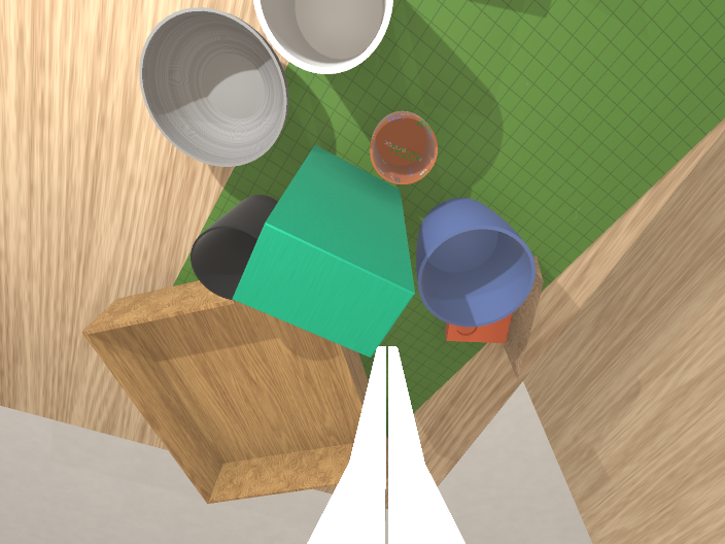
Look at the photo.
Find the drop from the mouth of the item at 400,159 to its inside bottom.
About 4cm.
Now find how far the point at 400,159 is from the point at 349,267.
About 18cm.
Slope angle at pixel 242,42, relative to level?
About 47°.
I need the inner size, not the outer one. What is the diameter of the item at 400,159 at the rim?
About 5cm.
